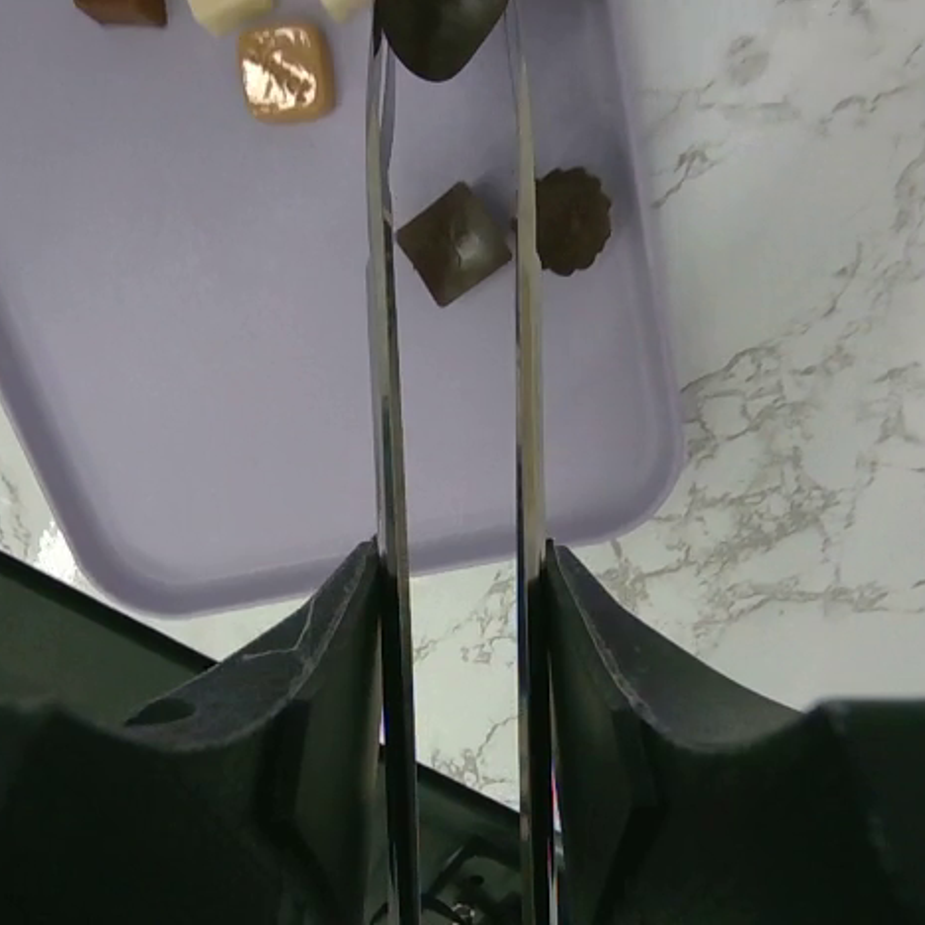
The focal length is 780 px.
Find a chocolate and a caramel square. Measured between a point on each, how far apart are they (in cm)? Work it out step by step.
Chocolate: at (457, 248), depth ≈ 22.5 cm
Caramel square: at (285, 60), depth ≈ 22.0 cm
Difference across the image ≈ 7.3 cm
Depth difference = 22.5 - 22.0 = 0.5 cm
Total distance = sqrt(difference across the image^2 + depth difference^2) = sqrt(7.3^2 + 0.5^2) = 7.3 cm
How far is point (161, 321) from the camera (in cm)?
25.8
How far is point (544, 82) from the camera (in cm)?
22.7
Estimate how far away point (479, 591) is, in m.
0.294
